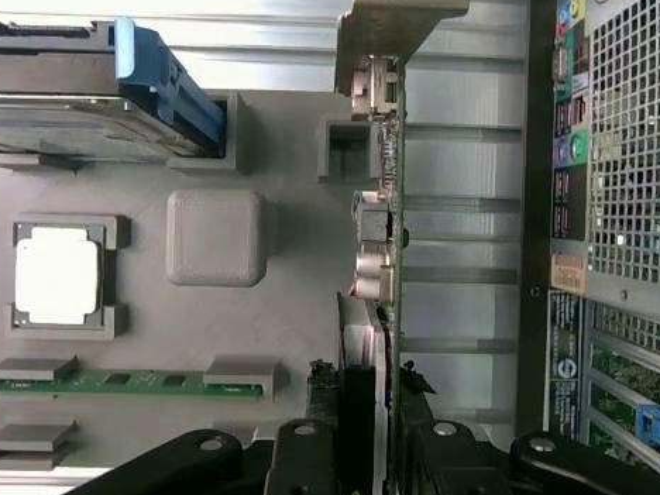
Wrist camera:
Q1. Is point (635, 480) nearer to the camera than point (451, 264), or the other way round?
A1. point (635, 480)

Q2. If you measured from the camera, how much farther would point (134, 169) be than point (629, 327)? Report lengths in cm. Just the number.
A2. 6.9

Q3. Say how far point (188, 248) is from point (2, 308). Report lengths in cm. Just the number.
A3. 19.7

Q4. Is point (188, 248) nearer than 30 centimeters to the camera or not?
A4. Yes

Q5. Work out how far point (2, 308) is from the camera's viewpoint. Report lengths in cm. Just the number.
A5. 30.3

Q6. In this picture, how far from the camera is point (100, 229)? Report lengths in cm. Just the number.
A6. 29.1

